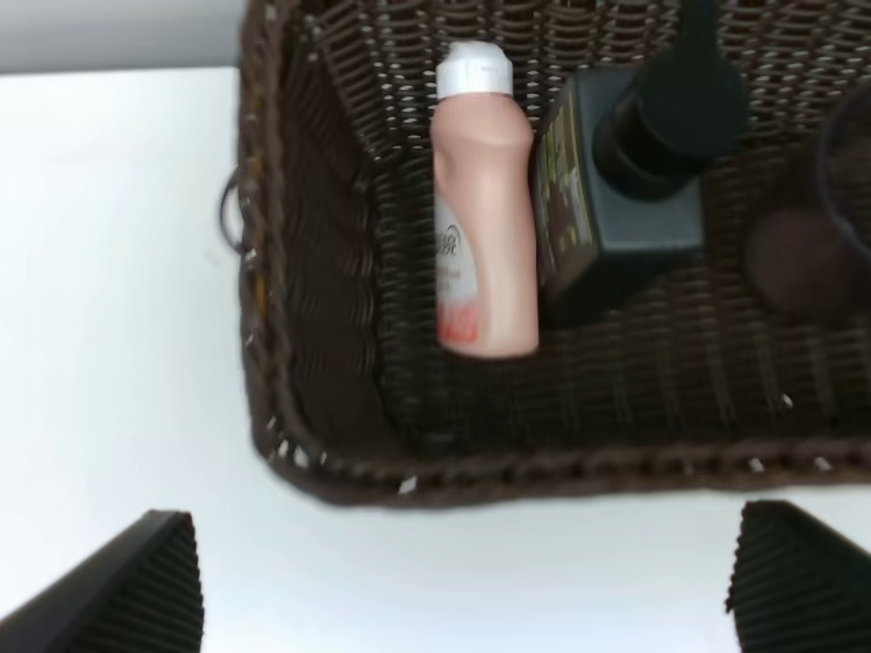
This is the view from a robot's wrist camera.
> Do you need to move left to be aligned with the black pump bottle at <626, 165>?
nope
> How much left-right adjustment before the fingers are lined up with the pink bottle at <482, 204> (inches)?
right by 0.4
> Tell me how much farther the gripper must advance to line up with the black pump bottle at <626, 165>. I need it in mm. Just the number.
125
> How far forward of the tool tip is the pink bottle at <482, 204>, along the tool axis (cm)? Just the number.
17.1
